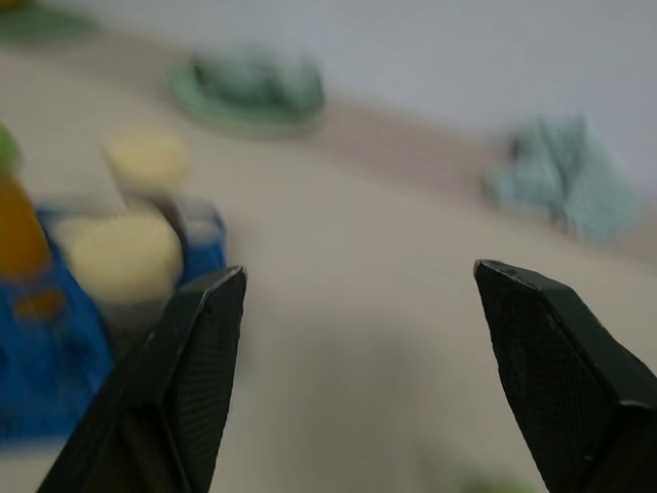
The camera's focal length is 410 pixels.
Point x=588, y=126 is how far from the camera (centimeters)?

Roughly 52.3 centimeters

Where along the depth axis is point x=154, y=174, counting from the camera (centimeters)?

Roughly 17.8 centimeters

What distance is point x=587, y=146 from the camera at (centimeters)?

Roughly 53.4 centimeters

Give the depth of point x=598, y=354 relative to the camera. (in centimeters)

Roughly 6.2 centimeters

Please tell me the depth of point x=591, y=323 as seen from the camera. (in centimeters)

Roughly 6.8 centimeters

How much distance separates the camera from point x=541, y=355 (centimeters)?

Roughly 7.2 centimeters

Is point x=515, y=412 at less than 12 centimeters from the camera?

Yes

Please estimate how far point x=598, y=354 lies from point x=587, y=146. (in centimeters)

Roughly 58.1 centimeters

